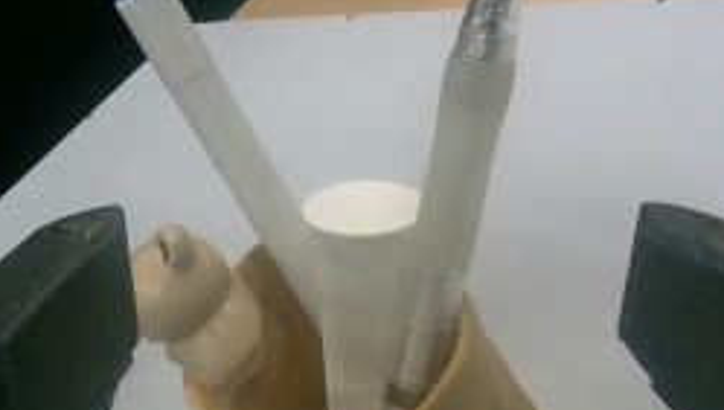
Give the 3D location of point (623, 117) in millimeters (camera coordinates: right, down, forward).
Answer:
(105, -35, 263)

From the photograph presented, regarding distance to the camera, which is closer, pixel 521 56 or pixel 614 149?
pixel 614 149

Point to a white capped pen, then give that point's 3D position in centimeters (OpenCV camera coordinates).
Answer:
(204, 114), at (-3.6, -2.1, 14.6)

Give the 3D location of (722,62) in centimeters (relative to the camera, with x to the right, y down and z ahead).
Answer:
(14.4, -5.6, 26.2)

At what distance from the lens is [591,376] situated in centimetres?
18.8

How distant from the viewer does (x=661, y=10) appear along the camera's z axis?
302 millimetres

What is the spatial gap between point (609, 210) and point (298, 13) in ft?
1.181

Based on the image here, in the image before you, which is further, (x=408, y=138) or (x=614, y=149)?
(x=408, y=138)

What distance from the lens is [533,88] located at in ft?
0.985

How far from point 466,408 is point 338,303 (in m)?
0.034

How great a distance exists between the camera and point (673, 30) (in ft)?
0.948

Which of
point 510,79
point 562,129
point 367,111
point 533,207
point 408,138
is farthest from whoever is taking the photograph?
point 367,111

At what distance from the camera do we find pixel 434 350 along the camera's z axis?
12.8 cm

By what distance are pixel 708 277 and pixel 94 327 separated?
0.262 ft

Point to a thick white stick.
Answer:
(359, 289)

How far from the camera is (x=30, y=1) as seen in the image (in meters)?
0.949

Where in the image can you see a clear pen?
(460, 143)

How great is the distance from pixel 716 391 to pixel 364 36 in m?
0.353

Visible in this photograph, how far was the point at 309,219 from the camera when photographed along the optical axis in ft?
0.436

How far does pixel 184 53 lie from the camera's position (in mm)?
141
